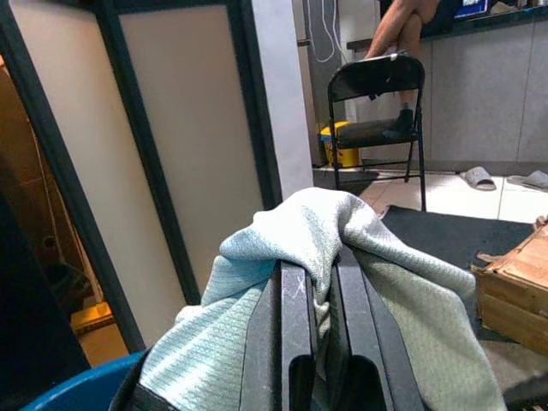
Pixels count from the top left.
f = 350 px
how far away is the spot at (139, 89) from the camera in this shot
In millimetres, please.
around 845mm
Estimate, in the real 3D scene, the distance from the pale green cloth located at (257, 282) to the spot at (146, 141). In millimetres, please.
around 848mm
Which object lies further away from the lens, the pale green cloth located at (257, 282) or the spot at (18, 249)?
the spot at (18, 249)
